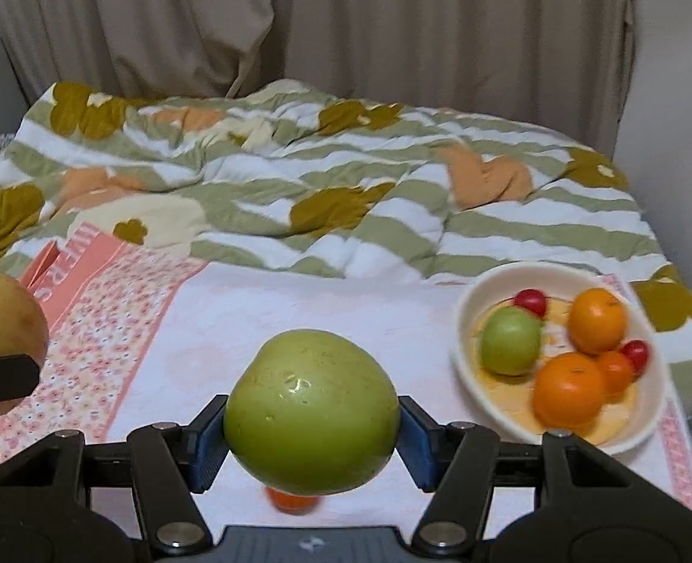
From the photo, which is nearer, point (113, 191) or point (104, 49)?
point (113, 191)

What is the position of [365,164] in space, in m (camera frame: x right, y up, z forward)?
(0.044, 0.251, 0.947)

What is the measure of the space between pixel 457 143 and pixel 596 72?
0.683 metres

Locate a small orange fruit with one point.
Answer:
[290,499]

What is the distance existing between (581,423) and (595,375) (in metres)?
0.036

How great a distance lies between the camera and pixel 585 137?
4.362ft

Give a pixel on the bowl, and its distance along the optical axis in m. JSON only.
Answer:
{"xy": [474, 306], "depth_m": 0.371}

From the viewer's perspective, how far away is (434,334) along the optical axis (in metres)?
0.377

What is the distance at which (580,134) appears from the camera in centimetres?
134.0

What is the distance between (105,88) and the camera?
129.5 cm

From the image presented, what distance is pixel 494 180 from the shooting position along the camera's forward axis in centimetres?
89.6

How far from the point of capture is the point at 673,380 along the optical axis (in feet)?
1.534

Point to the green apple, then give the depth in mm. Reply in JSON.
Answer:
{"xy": [311, 413], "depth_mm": 108}

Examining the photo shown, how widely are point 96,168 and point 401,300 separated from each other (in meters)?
0.819

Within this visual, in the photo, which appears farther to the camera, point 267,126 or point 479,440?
point 267,126

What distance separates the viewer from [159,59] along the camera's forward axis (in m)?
1.208

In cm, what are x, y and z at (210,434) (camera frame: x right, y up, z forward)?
(-3.5, -4.0, 11.0)

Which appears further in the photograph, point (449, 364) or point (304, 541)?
point (449, 364)

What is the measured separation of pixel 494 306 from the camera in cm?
39.0

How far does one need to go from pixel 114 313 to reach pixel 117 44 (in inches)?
48.12
